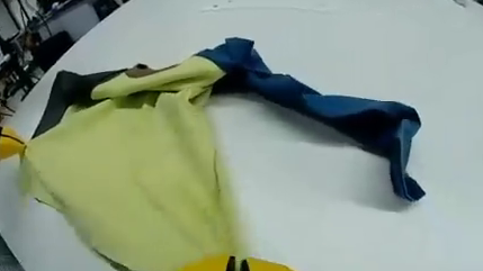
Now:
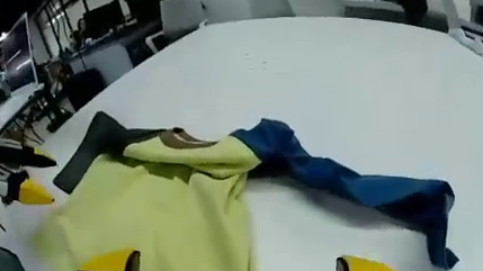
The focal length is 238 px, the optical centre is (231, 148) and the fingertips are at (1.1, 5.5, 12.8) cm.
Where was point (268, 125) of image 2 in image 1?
[232, 43]
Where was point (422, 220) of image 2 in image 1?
[385, 144]
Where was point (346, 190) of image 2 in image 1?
[307, 107]
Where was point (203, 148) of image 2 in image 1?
[167, 70]
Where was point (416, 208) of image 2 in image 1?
[377, 130]
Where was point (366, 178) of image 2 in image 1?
[328, 97]
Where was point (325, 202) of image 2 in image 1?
[288, 119]
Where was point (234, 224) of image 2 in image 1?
[200, 129]
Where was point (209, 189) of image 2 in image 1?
[175, 104]
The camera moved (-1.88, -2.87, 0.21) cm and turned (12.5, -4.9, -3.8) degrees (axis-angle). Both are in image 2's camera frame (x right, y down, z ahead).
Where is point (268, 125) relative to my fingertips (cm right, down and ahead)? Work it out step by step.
In image 1: (232, 43)
Lens distortion: too large to triangulate
Estimated depth ≈ 25.7 cm
Right of the camera = (x − centre x) × depth ÷ focal length = (268 − 231) × 25.7 ÷ 238 = 4.0 cm
Down from the camera = (y − centre y) × depth ÷ focal length = (125 − 148) × 25.7 ÷ 238 = -2.5 cm
From the fingertips = (right, down, depth) − fingertips = (4.0, -2.5, 25.7) − (1.1, 5.5, 12.8) = (2.9, -8.0, 12.9) cm
Would closing now pinch that exact spot? no
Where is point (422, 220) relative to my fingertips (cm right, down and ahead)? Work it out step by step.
In image 1: (385, 144)
Lens distortion: too large to triangulate
Estimated depth ≈ 16.4 cm
Right of the camera ≈ 18.2 cm
Down from the camera ≈ 6.9 cm
From the fingertips = (right, down, depth) − fingertips = (18.2, 6.9, 16.4) − (1.1, 5.5, 12.8) = (17.1, 1.4, 3.6) cm
Would closing now pinch that exact spot? no
